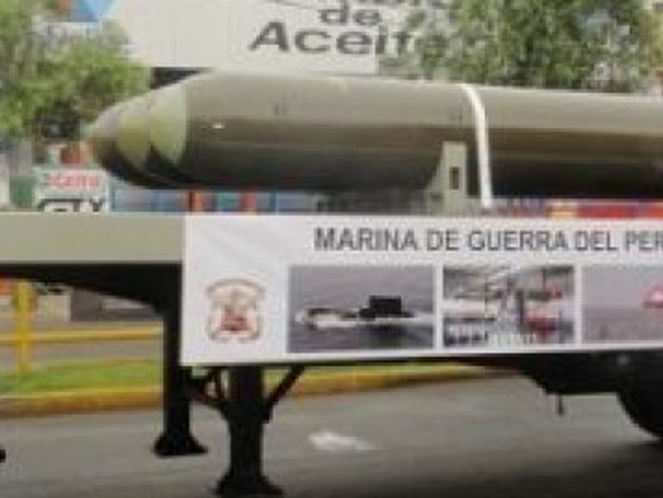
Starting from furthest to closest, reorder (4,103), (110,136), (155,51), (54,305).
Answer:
(155,51) → (4,103) → (54,305) → (110,136)

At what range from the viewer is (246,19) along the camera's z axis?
35.1m

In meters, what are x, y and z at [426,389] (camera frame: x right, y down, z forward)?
(0.82, 1.22, 11.82)

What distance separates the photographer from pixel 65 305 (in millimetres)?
18164

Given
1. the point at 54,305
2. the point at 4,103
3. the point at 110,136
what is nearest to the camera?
the point at 110,136

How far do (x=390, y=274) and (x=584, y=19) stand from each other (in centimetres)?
1804

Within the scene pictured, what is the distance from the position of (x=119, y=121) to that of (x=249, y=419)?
147 centimetres

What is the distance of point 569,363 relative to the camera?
20.8 feet

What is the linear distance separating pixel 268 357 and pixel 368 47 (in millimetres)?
31281

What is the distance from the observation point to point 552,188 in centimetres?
654

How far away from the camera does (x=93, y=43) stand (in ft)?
87.4

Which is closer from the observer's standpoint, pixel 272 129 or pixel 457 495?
pixel 272 129

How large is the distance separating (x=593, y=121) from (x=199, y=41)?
2886 cm

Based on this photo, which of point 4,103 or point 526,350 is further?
point 4,103

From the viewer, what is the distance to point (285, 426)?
31.8ft

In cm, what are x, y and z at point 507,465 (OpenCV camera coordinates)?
(105, 128, 807)

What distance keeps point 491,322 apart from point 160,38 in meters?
29.6

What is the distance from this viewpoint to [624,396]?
8.48 meters

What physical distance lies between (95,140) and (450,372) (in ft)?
20.8

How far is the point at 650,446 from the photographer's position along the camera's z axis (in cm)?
860

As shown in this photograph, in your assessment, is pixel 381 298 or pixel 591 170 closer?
pixel 381 298

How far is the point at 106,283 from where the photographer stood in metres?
5.45

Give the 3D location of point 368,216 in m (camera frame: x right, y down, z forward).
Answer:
(0.14, -0.12, 5.18)
